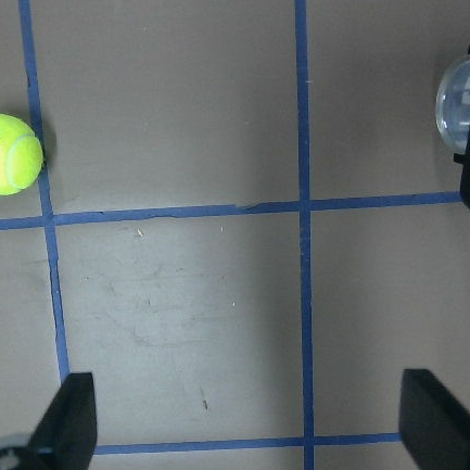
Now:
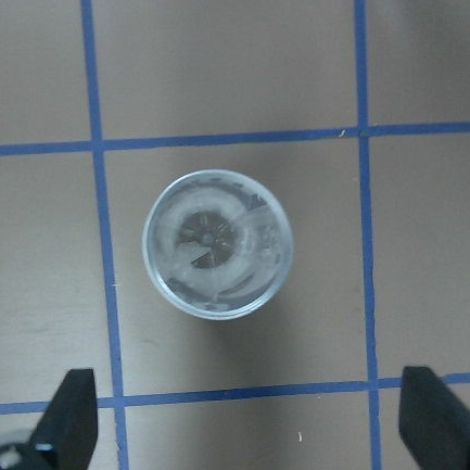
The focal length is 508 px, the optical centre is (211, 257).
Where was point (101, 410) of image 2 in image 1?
[286, 214]
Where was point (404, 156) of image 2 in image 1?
out of view
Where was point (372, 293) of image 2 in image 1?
out of view
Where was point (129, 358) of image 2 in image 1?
[317, 160]
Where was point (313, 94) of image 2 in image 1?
out of view
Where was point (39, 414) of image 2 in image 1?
[224, 217]
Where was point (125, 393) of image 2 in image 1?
[310, 197]
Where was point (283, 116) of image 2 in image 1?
out of view
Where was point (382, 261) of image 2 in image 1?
out of view
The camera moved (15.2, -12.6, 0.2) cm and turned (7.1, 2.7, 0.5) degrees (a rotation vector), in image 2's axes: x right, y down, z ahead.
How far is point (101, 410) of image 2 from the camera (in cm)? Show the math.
In image 1: (286, 214)
Lens distortion: small
With the camera's turn undone = (286, 214) rotated by (-7.1, -2.7, -0.5) degrees = (261, 277)
Shift in x = 261 - 101 = 160 px
Pixels from centre = 261 - 211 = 50 px
Depth = (focal length * move right - pixels from centre * move ahead) / shift = (508 * 15.2 - 50 * 0.2) / 160 = (7721.6 - 10) / 160 = 7711.6 / 160 = 48.2 cm
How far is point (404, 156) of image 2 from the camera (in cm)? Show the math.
In image 1: out of view, so can't triangulate
Estimated depth ≈ 47.2 cm
